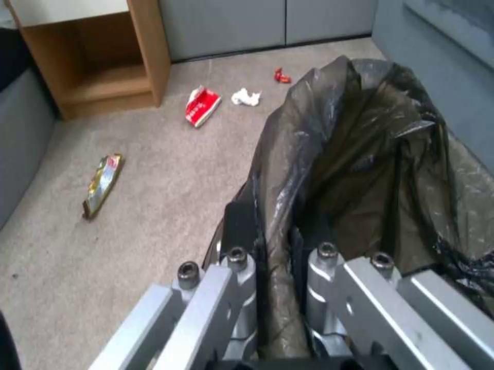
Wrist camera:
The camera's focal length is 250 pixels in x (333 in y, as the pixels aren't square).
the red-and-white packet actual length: 149 mm.
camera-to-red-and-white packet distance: 949 mm.
